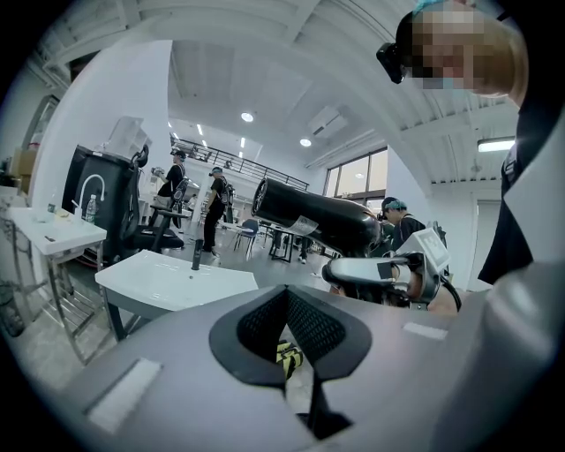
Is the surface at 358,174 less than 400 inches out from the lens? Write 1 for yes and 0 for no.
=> 1
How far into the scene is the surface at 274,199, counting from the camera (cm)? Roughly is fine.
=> 14 centimeters
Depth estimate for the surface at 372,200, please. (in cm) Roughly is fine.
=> 399 centimeters
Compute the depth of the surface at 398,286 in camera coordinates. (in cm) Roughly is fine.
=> 13 centimeters
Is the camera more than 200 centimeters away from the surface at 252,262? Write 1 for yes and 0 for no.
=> 1
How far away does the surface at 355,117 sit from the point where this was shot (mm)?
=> 3424 millimeters
